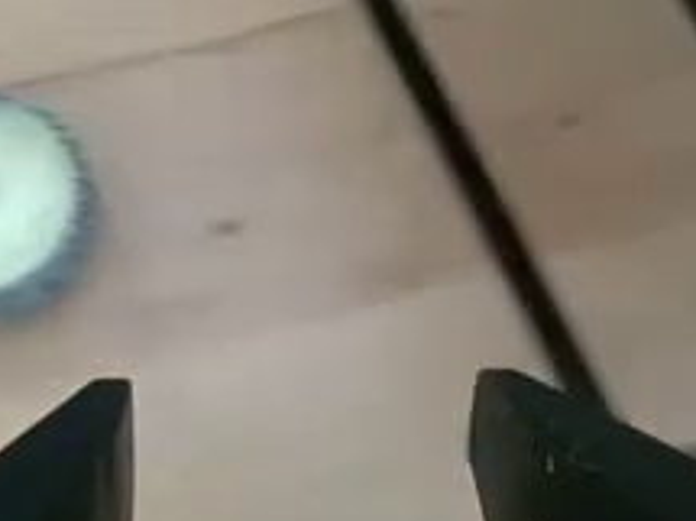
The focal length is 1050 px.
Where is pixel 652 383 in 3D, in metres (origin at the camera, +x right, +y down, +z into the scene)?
(0.088, 0.036, 0.325)

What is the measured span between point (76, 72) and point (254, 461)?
13.0 centimetres

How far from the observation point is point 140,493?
296 mm

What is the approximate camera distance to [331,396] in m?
0.31

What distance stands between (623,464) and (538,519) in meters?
0.01

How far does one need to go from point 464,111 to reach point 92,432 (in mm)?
259

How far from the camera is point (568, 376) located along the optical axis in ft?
1.05

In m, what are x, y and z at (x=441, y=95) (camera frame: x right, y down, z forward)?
(0.028, -0.052, 0.333)

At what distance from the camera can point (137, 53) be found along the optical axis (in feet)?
1.05

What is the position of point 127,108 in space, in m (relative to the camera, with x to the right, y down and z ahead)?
(-0.069, -0.047, 0.318)

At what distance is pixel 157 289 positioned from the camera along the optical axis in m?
0.31

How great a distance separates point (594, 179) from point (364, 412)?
102 millimetres

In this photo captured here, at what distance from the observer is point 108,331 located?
0.996 feet

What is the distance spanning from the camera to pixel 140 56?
0.32 m

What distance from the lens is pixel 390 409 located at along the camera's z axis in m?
0.31

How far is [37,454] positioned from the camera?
83 millimetres

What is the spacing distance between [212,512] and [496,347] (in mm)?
96

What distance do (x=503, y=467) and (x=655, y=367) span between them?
0.24 meters
